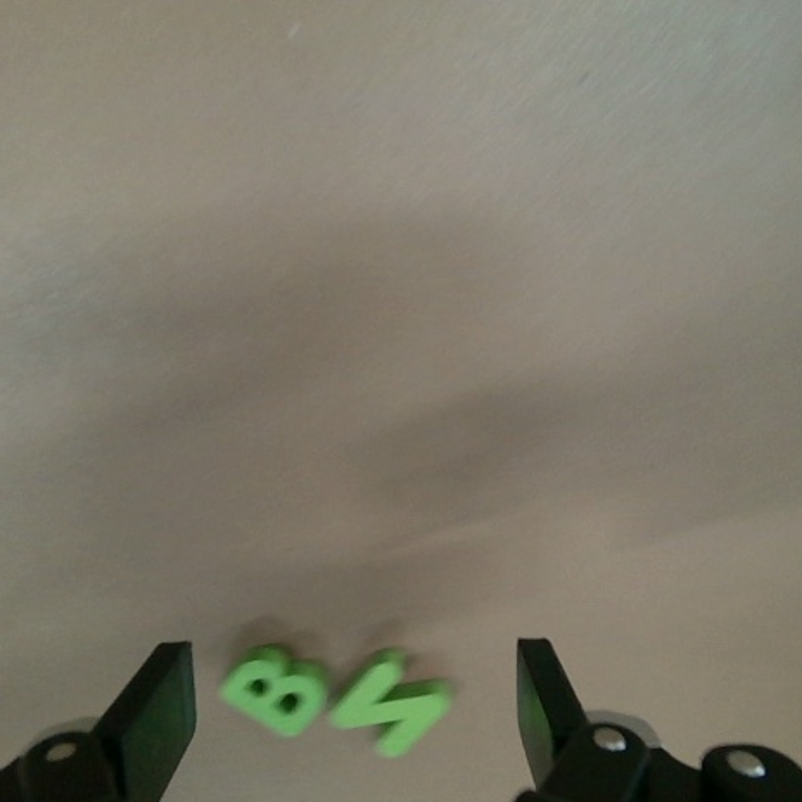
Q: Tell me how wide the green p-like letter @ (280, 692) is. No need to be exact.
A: The span of the green p-like letter @ (280, 692) from edge to edge is 3 cm.
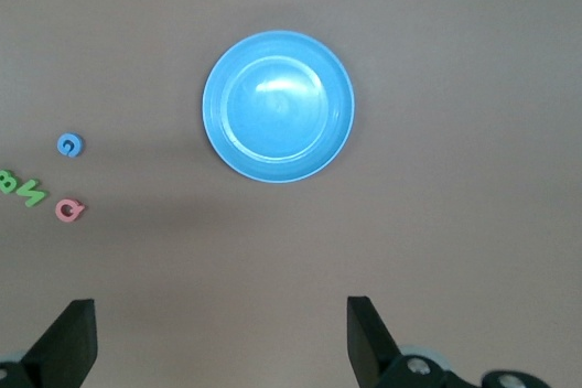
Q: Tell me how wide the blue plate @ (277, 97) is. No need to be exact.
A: The span of the blue plate @ (277, 97) from edge to edge is 20 cm.
